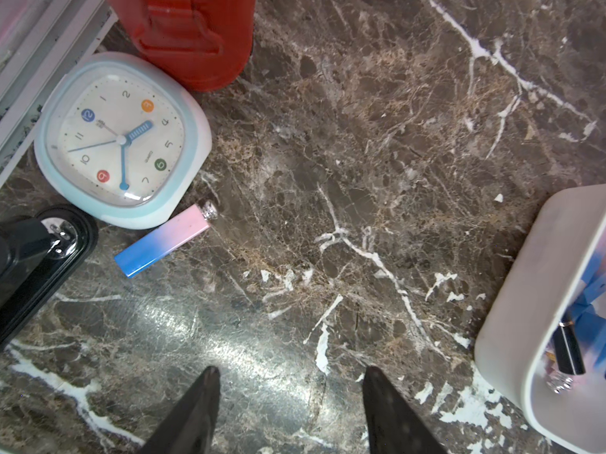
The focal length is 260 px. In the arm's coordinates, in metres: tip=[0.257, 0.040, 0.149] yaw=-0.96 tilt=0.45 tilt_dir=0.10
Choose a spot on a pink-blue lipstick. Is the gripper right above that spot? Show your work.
Pink-blue lipstick: pixel (163, 241)
Going straight down, the gripper lands at: (255, 280)
Error right in the image ≈ -0.070 m
Error up in the image ≈ 0.037 m
Image right, in the arm's axes = (cos(yaw), sin(yaw)) = (cos(-0.96), sin(-0.96)) = (0.574, -0.819)
Image up, in the arm's axes = (-sin(yaw), cos(yaw)) = (0.819, 0.574)
Move = error right · image right + error up · image up = -0.070 · (0.574, -0.819) + 0.037 · (0.819, 0.574) = (-0.010, 0.079) m
Target = tip + move = (0.257, 0.040) + (-0.010, 0.079) = (0.247, 0.119) m
Distance to move = √((-0.010)² + 0.079²) = 0.080 m
Lined up (within 0.02 m)? 0.080 ≥ 0.02, so no
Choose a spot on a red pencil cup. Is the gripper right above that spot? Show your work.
Red pencil cup: pixel (190, 39)
Going straight down, the gripper lands at: (255, 280)
Error right in the image ≈ -0.040 m
Error up in the image ≈ 0.142 m
Image right, in the arm's axes = (cos(yaw), sin(yaw)) = (cos(-0.96), sin(-0.96)) = (0.574, -0.819)
Image up, in the arm's axes = (-sin(yaw), cos(yaw)) = (0.819, 0.574)
Move = error right · image right + error up · image up = -0.040 · (0.574, -0.819) + 0.142 · (0.819, 0.574) = (0.093, 0.114) m
Target = tip + move = (0.257, 0.040) + (0.093, 0.114) = (0.350, 0.154) m
Distance to move = √(0.093² + 0.114²) = 0.147 m
Lined up (within 0.02 m)? 0.147 ≥ 0.02, so no
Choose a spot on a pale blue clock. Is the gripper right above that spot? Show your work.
Pale blue clock: pixel (116, 140)
Going straight down, the gripper lands at: (255, 280)
Error right in the image ≈ -0.091 m
Error up in the image ≈ 0.100 m
Image right, in the arm's axes = (cos(yaw), sin(yaw)) = (cos(-0.96), sin(-0.96)) = (0.574, -0.819)
Image up, in the arm's axes = (-sin(yaw), cos(yaw)) = (0.819, 0.574)
Move = error right · image right + error up · image up = -0.091 · (0.574, -0.819) + 0.100 · (0.819, 0.574) = (0.030, 0.132) m
Target = tip + move = (0.257, 0.040) + (0.030, 0.132) = (0.287, 0.172) m
Distance to move = √(0.030² + 0.132²) = 0.135 m
Lined up (within 0.02 m)? 0.135 ≥ 0.02, so no
